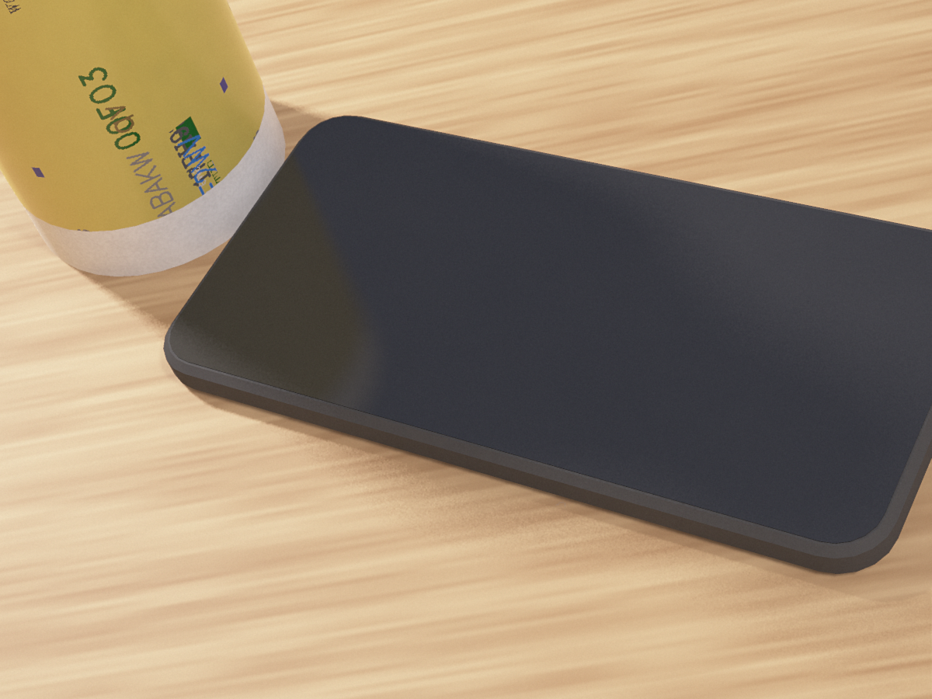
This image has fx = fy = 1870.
Query: distance from camera to the phone at (585,335), in centimetres? Just the number.
Result: 35.9
Query: The surface at (861,453) or the surface at (257,137): which one is nearer the camera?
Result: surface at (861,453)
Query: Does the surface at (464,373) or the surface at (480,103) sit farther from the camera?
Result: surface at (480,103)
Query: Camera distance of the surface at (49,248), in centimetres? Just the number.
Result: 42.2
Query: What's the camera depth reading for the surface at (624,194), in centimetres? Just the number.
Result: 37.9
Query: How long would a straight line from the phone at (585,335) to the surface at (464,373) be, in centimetres? Just the number.
Result: 2.4
Query: In this picture, how far from the camera is the surface at (751,355), in centimetres? Just the number.
Result: 34.6
